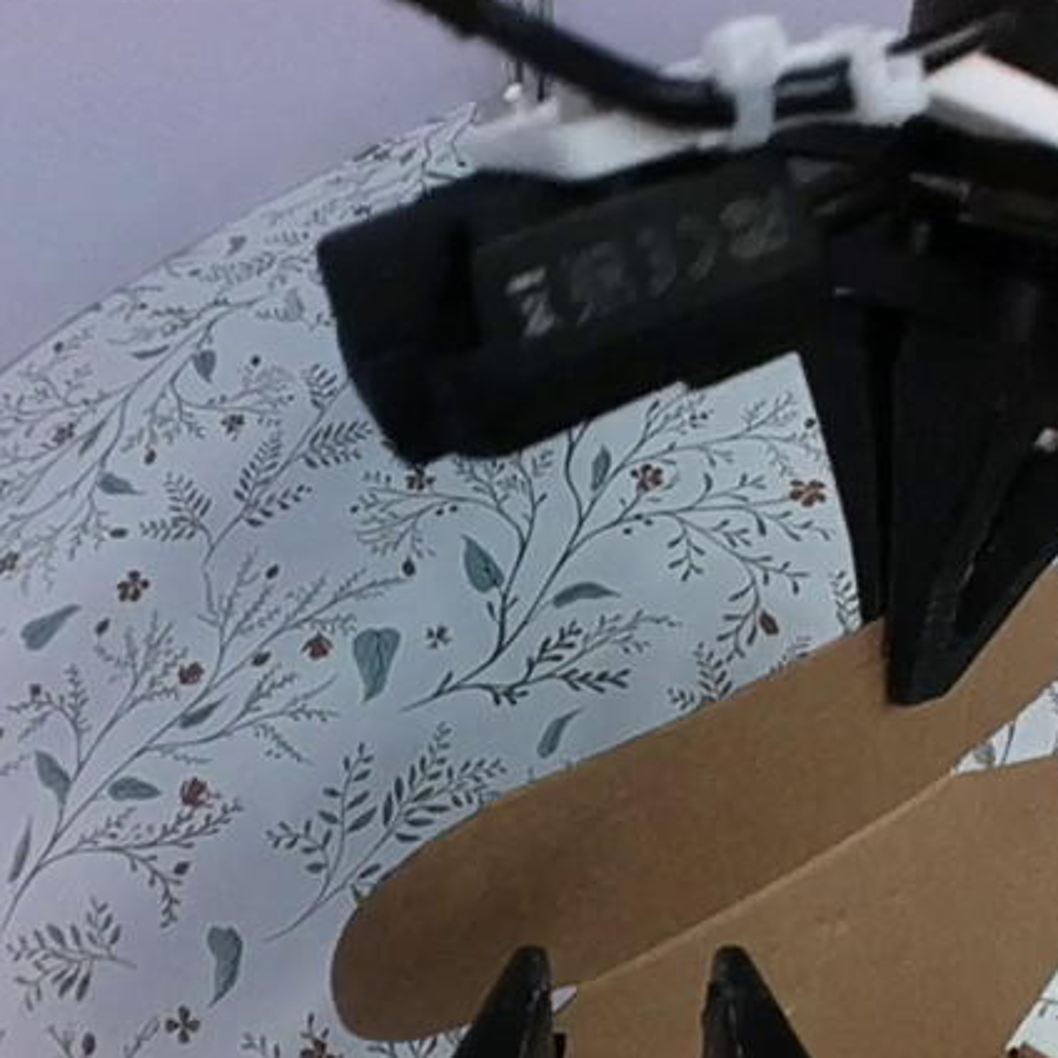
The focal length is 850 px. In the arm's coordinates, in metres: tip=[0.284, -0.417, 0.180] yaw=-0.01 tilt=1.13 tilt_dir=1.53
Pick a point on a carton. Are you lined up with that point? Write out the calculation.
Carton: at (904, 897)
Where the gripper would land, going straight down: (608, 1049)
Offset right in the image ≈ 0.070 m
Offset up in the image ≈ 0.035 m
Image right, in the arm's axes = (cos(yaw), sin(yaw)) = (cos(-0.01), sin(-0.01)) = (1.000, -0.010)
Image up, in the arm's axes = (-sin(yaw), cos(yaw)) = (0.010, 1.000)
Move = offset right × image right + offset up × image up = 0.070 × (1.000, -0.010) + 0.035 × (0.010, 1.000) = (0.070, 0.034) m
Goal = tip + move = (0.284, -0.417) + (0.070, 0.034) = (0.354, -0.383) m
Length of the move = √(0.070² + 0.034²) = 0.078 m
Lined up (within 0.02 m)? 0.078 ≥ 0.02, so no
